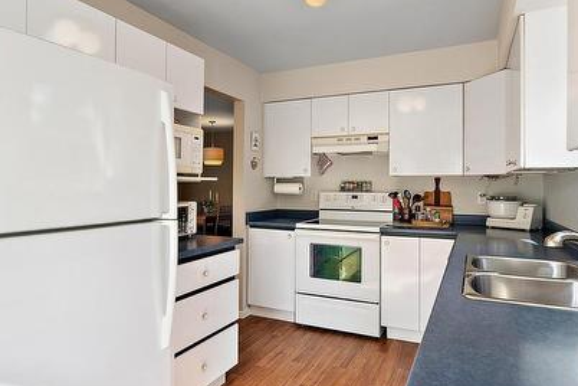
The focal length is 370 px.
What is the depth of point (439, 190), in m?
3.30
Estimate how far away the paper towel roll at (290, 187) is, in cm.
375.6
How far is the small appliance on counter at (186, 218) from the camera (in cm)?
231.2
